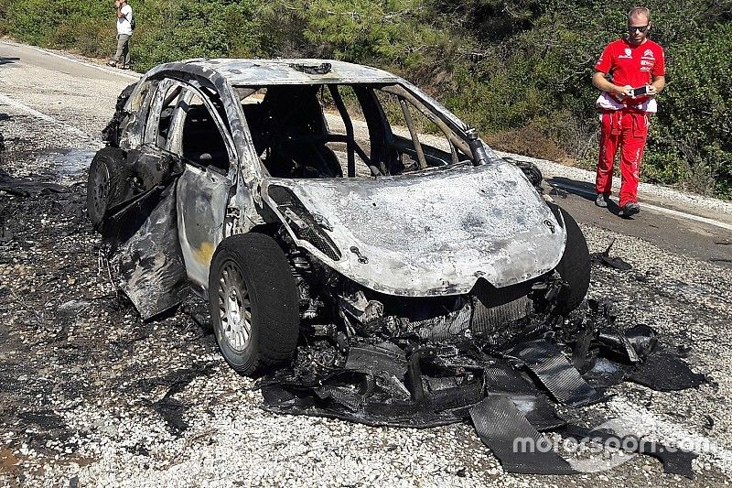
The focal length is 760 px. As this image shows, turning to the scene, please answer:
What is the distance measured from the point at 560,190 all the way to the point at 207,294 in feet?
18.0

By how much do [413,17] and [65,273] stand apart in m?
11.9

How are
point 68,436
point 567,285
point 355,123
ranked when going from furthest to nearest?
point 355,123 > point 567,285 > point 68,436

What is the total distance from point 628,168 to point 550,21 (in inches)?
301

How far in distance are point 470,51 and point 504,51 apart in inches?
27.8

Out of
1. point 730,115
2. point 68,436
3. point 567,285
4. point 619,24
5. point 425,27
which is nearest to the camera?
point 68,436

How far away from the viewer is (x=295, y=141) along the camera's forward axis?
229 inches

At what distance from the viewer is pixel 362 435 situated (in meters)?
3.66

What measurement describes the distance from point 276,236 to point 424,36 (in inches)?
483

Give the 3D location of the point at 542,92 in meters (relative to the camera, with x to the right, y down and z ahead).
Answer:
(3.08, -2.64, 13.27)

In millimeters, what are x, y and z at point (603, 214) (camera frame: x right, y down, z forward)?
(2546, -314, 8148)

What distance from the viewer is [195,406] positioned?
153 inches

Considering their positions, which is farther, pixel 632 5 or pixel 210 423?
pixel 632 5

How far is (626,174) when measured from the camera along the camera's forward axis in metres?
7.95

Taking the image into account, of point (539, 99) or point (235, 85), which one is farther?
point (539, 99)

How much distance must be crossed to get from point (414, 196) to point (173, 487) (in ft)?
6.66

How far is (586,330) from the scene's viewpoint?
14.2 feet

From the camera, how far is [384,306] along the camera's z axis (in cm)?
388

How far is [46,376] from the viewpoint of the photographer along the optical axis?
4133 mm

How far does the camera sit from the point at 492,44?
15617mm

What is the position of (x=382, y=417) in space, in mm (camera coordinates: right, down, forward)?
(78, 844, 3689)

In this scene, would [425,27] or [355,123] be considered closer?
[355,123]

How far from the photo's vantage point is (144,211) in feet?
16.4
